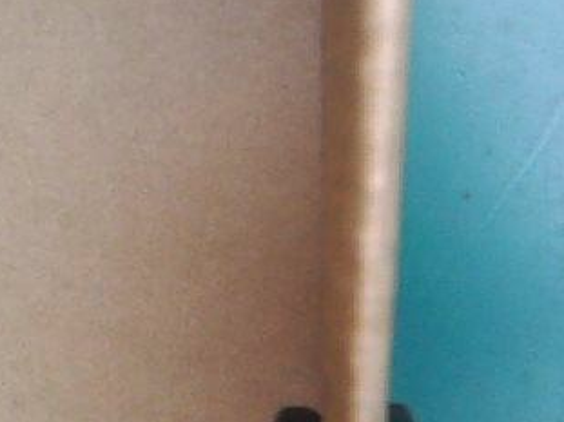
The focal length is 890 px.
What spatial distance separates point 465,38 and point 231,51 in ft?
0.152

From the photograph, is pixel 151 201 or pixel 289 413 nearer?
pixel 289 413

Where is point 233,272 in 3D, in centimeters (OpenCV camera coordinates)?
(-0.9, 1.1, 16.1)

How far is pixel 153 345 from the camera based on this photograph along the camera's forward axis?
0.166 metres

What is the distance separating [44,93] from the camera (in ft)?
0.522

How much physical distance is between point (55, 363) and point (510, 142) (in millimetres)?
95

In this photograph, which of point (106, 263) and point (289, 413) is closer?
point (289, 413)

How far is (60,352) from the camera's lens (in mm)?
169

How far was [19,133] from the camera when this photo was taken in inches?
6.34

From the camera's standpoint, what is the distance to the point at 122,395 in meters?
0.169

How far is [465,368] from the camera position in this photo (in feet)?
0.579

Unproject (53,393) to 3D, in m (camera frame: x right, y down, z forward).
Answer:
(-0.043, 0.034, 0.170)

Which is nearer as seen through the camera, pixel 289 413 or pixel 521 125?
pixel 289 413

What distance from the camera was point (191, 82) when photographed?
0.155 m

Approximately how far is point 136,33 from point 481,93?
2.55 inches

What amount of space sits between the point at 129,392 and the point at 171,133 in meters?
0.049

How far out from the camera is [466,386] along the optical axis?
6.96 inches

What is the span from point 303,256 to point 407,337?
0.033 meters

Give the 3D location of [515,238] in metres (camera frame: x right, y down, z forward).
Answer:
(0.046, 0.005, 0.172)

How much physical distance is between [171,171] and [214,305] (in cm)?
2.5

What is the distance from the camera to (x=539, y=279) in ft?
0.566
